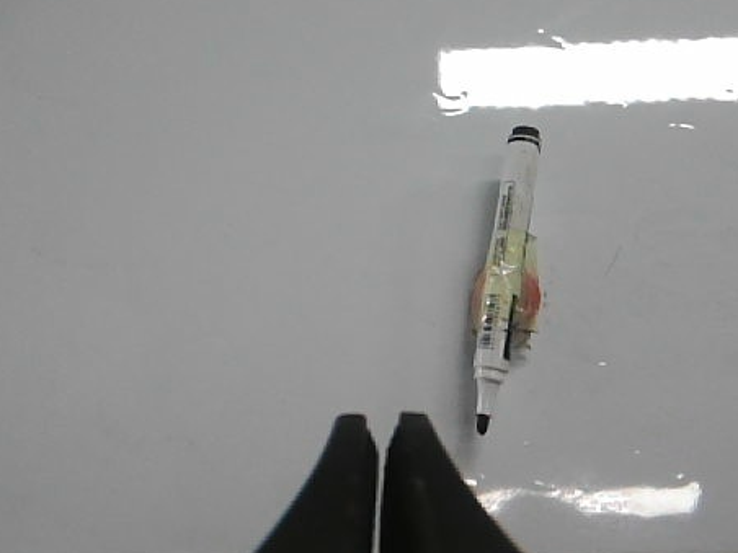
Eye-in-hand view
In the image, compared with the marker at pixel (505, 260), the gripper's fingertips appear lower.
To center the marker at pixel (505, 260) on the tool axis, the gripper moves 5.6 cm right and 5.4 cm down.
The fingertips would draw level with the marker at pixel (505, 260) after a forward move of 21.9 cm.
